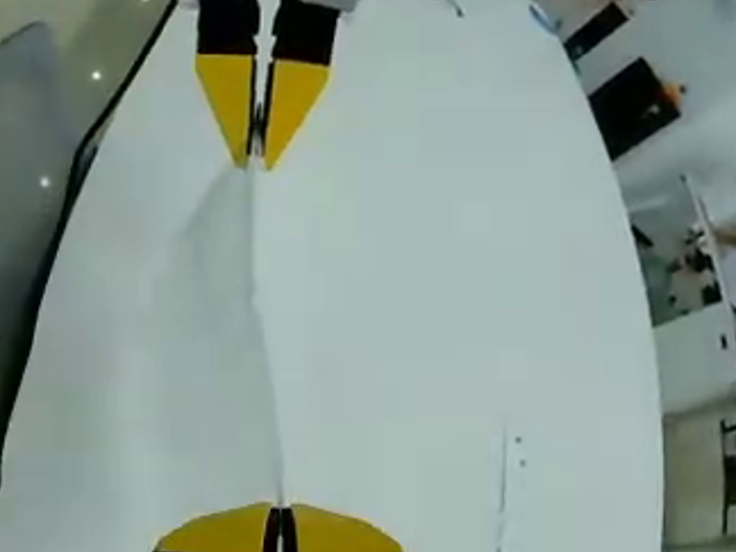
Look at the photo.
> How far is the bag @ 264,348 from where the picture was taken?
The bag @ 264,348 sits about 45 cm away.
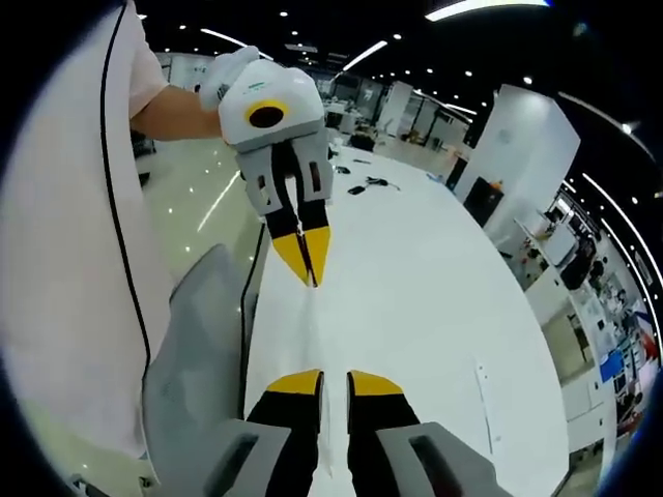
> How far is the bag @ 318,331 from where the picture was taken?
The bag @ 318,331 sits about 46 cm away.
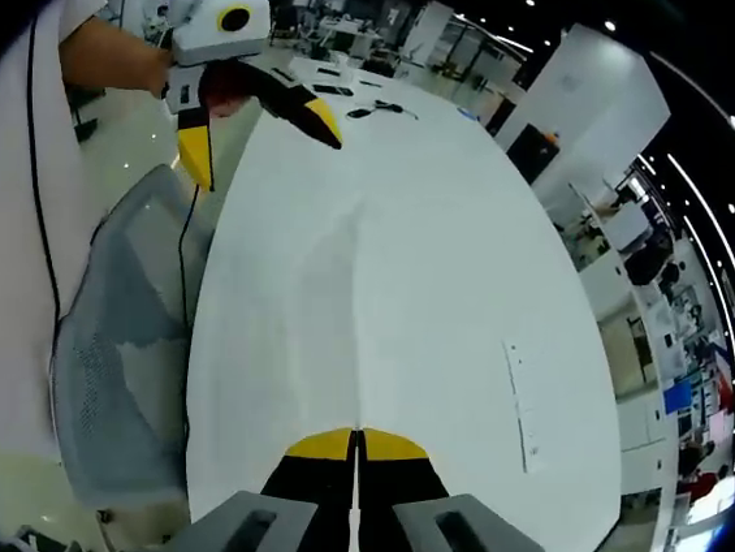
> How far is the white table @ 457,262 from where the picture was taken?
The white table @ 457,262 sits about 59 cm away.
